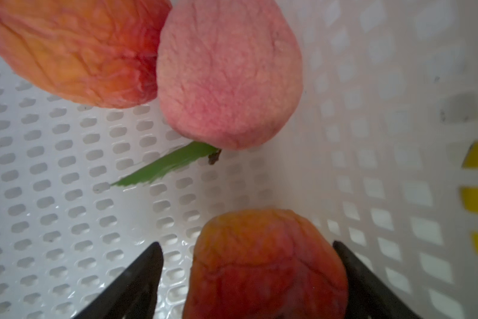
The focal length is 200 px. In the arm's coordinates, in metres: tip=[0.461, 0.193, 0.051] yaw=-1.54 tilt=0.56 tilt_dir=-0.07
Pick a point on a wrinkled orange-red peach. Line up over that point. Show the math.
Wrinkled orange-red peach: pixel (265, 267)
Going straight down, the gripper lands at: (246, 252)
Gap right in the image ≈ 0.004 m
Gap up in the image ≈ 0.007 m (measured parallel to the ground, though from here the point appears below the landing spot)
Image right, in the arm's axes = (cos(yaw), sin(yaw)) = (cos(-1.54), sin(-1.54)) = (0.031, -1.000)
Image up, in the arm's axes = (-sin(yaw), cos(yaw)) = (1.000, 0.031)
Move = gap right * image right + gap up * image up = 0.004 * (0.031, -1.000) + 0.007 * (1.000, 0.031) = (0.007, -0.004) m
Goal = tip + move = (0.461, 0.193) + (0.007, -0.004) = (0.468, 0.189) m
Length of the move = sqrt(0.007^2 + (-0.004)^2) = 0.008 m
Lined up already (within 0.02 m)? 0.008 < 0.02, so yes
